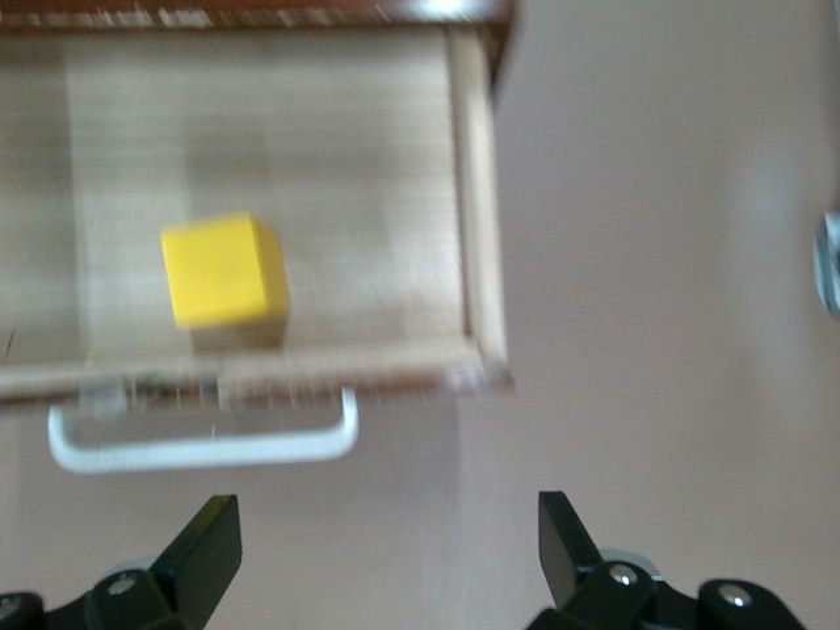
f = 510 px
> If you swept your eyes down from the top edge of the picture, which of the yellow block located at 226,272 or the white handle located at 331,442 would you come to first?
the yellow block
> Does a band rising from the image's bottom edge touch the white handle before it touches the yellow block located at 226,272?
yes
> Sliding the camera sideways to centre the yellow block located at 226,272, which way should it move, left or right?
left
